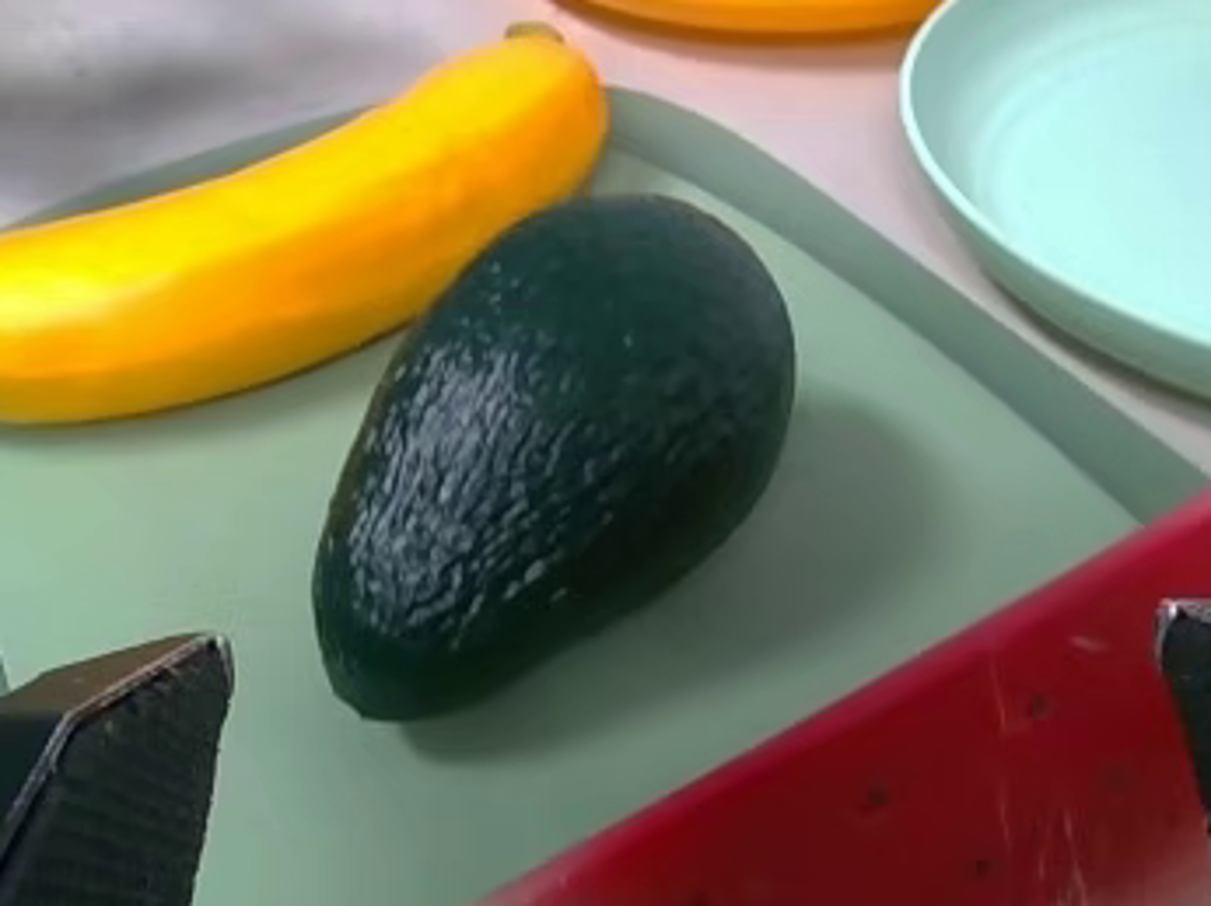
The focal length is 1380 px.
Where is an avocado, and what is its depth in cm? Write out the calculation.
Location: (554, 446)
Opposite edges: (326, 673), (750, 250)
Size in the image = √((750 - 326)² + (673 - 250)²) = 599 px
Real size ≈ 9.0 cm
Distance = focal length · real size / size in the image = 1380 · 9.0 / 599 = 20.7 cm
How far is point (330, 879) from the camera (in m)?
0.193
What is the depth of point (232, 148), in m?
0.337
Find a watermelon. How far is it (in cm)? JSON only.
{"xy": [971, 858], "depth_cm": 14.0}
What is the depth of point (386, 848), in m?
0.196
